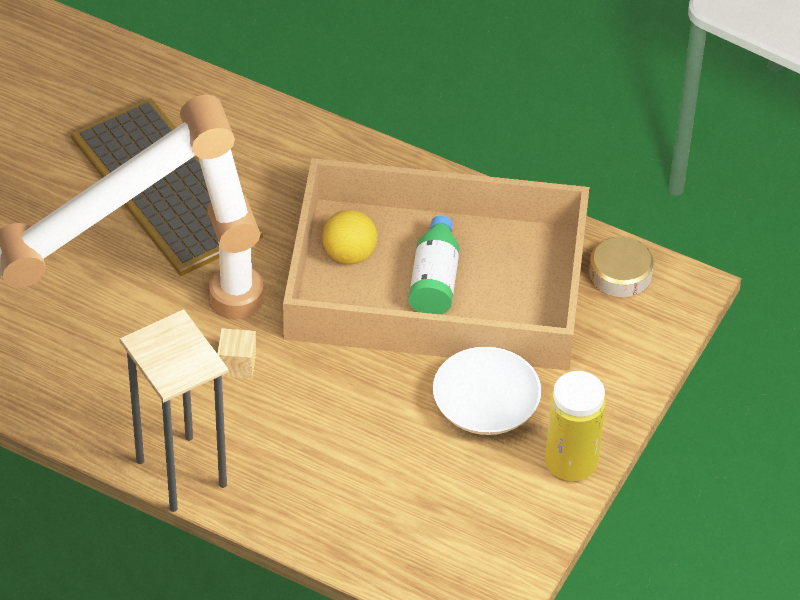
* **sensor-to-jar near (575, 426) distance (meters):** 3.52
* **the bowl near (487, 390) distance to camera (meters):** 3.70
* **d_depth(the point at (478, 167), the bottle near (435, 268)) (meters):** 1.43
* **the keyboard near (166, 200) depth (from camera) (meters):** 3.88
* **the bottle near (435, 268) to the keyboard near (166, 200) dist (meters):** 0.40
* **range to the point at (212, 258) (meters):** 3.83
